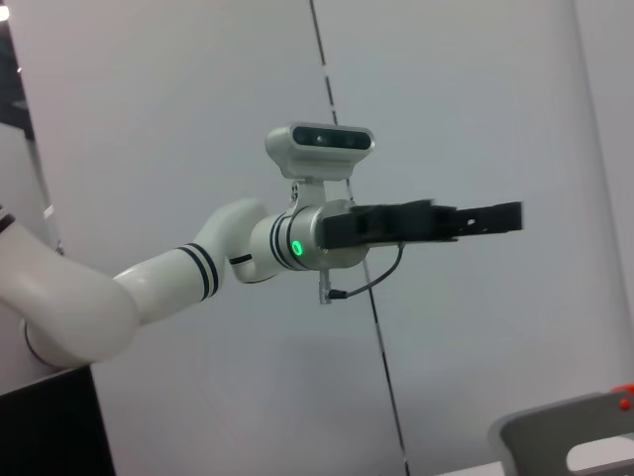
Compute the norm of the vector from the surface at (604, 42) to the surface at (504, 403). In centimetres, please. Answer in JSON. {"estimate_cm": 49.5}
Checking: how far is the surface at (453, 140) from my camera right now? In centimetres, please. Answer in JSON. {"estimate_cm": 80.4}
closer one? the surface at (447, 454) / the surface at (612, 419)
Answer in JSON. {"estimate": "surface at (612, 419)"}
